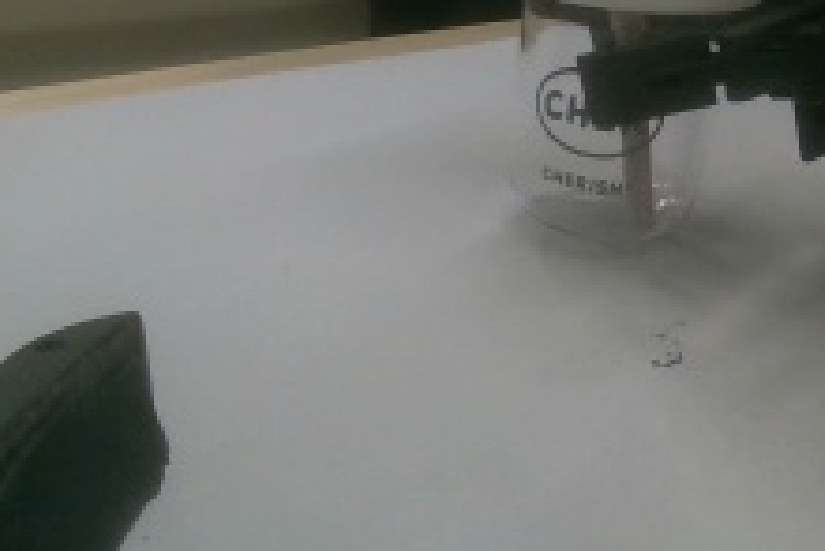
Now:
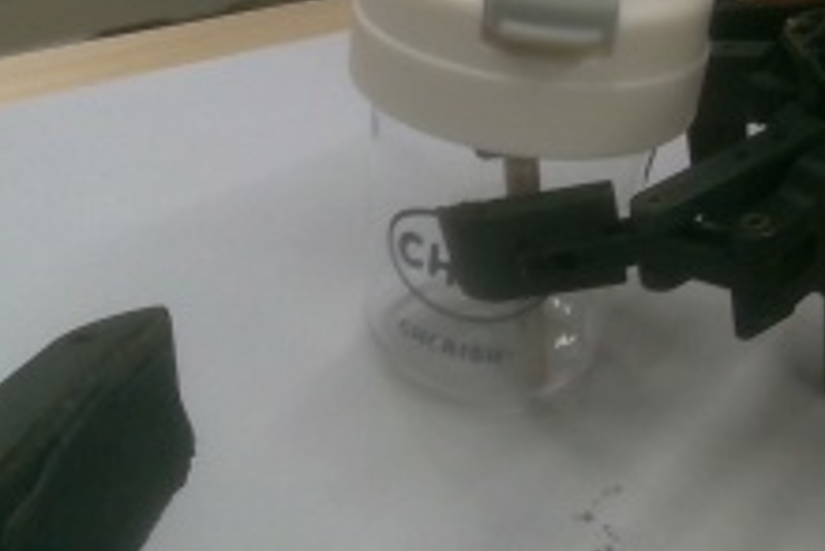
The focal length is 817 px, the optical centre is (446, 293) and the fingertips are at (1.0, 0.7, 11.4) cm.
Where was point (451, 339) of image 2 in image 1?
[583, 176]
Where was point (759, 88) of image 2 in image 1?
out of view
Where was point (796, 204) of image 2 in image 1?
out of view
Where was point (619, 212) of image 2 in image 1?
[711, 49]
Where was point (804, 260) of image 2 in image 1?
out of view
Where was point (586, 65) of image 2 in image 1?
out of view
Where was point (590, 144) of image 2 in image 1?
[686, 1]
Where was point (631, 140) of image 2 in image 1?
[716, 2]
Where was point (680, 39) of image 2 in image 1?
out of view
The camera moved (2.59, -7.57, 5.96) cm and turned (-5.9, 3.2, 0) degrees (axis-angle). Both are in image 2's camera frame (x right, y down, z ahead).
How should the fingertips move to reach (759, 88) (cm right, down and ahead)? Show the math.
In image 1: out of view, so can't triangulate
Depth by eye ≈ 20.1 cm
Right of the camera = (x − centre x) × depth / focal length = (759 − 446) × 20.1 / 817 = 7.7 cm
Down from the camera = (y − centre y) × depth / focal length = (88 − 293) × 20.1 / 817 = -5.0 cm
From the fingertips = (right, down, depth) − fingertips = (7.7, -5.0, 20.1) − (1.0, 0.7, 11.4) = (6.7, -5.7, 8.7) cm
If I closed now, would that point be between the fingertips? no
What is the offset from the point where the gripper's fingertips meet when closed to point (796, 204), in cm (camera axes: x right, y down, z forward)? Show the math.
In image 1: out of view, so can't triangulate
Depth by eye ≈ 14.9 cm
Right of the camera = (x − centre x) × depth / focal length = (796 − 446) × 14.9 / 817 = 6.4 cm
Down from the camera = (y − centre y) × depth / focal length = (204 − 293) × 14.9 / 817 = -1.6 cm
From the fingertips = (right, down, depth) − fingertips = (6.4, -1.6, 14.9) − (1.0, 0.7, 11.4) = (5.4, -2.3, 3.5) cm
If I closed now, would that point be between the fingertips? no
